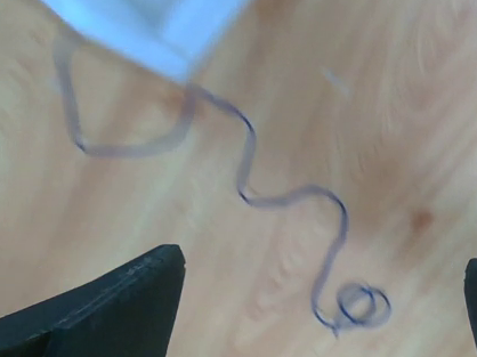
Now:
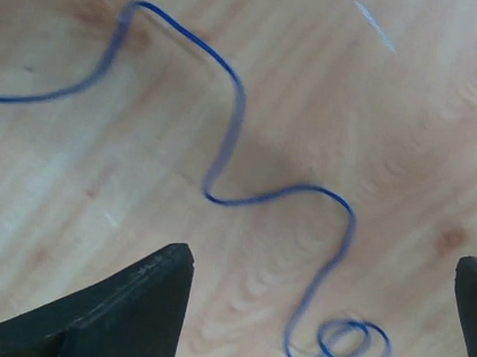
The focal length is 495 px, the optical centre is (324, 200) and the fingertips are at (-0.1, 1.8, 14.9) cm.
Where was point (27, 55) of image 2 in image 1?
[140, 125]
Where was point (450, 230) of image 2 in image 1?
[419, 213]
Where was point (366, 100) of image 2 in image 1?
[339, 130]
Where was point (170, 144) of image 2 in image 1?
[222, 172]
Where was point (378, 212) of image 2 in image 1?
[363, 204]
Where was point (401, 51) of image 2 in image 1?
[355, 96]
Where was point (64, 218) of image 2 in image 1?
[167, 225]
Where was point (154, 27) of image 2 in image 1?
[205, 102]
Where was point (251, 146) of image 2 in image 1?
[269, 170]
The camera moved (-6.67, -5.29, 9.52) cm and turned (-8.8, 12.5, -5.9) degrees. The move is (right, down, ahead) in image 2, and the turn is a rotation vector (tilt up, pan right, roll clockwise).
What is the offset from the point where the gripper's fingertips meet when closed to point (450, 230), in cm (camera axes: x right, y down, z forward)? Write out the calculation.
In image 1: (419, 213)
Lens distortion: small
Without the rotation = (419, 213) rotated by (8.8, -12.5, 5.9) degrees = (312, 141)
Disparity in x = 312 − 450 = -138 px
Pixels from centre = 312 − 324 = -12 px
Depth = (focal length × move right − pixels from centre × move ahead) ÷ disparity = (495 × (-6.67) − (-12) × 9.52) ÷ (-138) = (-3301.65 − (-114.24)) ÷ (-138) = -3187.41 ÷ (-138) = 23.1 cm
Right of the camera = (x − centre x) × depth ÷ focal length = (450 − 324) × 23.1 ÷ 495 = 5.9 cm
Down from the camera = (y − centre y) × depth ÷ focal length = (230 − 200) × 23.1 ÷ 495 = 1.4 cm
Offset = (right, down, depth) − fingertips = (5.9, 1.4, 23.1) − (-0.1, 1.8, 14.9) = (6.0, -0.4, 8.2) cm
Is that point where the fingertips would close? no
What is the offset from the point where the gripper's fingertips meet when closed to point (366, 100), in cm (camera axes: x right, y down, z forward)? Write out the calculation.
In image 1: (339, 130)
Lens distortion: small
Without the rotation = (339, 130) rotated by (8.8, -12.5, 5.9) degrees = (240, 44)
Disparity in x = 240 − 366 = -126 px
Pixels from centre = 240 − 324 = -84 px
Depth = (focal length × move right − pixels from centre × move ahead) ÷ disparity = (495 × (-6.67) − (-84) × 9.52) ÷ (-126) = (-3301.65 − (-799.68)) ÷ (-126) = -2501.97 ÷ (-126) = 19.9 cm
Right of the camera = (x − centre x) × depth ÷ focal length = (366 − 324) × 19.9 ÷ 495 = 1.7 cm
Down from the camera = (y − centre y) × depth ÷ focal length = (100 − 200) × 19.9 ÷ 495 = -4.0 cm
Offset = (right, down, depth) − fingertips = (1.7, -4.0, 19.9) − (-0.1, 1.8, 14.9) = (1.8, -5.8, 5.0) cm
Is that point where the fingertips would close? no
